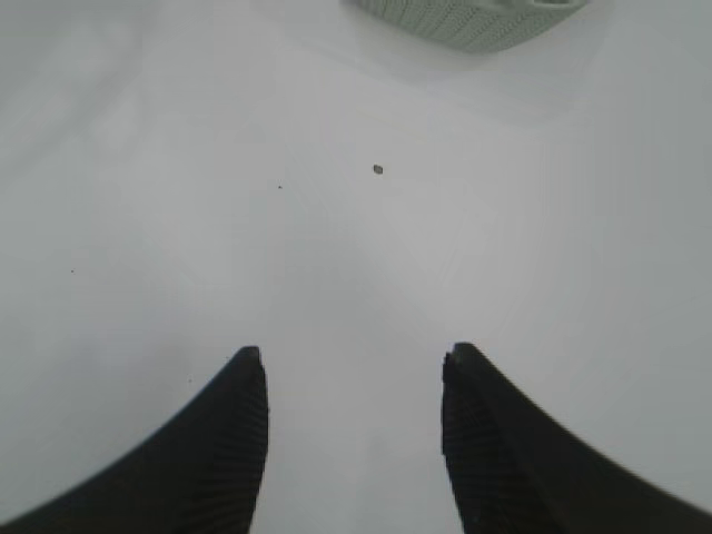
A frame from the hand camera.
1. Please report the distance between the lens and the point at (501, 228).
13.3in
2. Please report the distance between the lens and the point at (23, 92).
12.1in
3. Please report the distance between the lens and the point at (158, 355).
12.2in
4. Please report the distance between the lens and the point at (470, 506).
3.9in
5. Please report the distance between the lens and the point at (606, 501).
2.6in
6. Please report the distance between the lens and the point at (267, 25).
12.9in
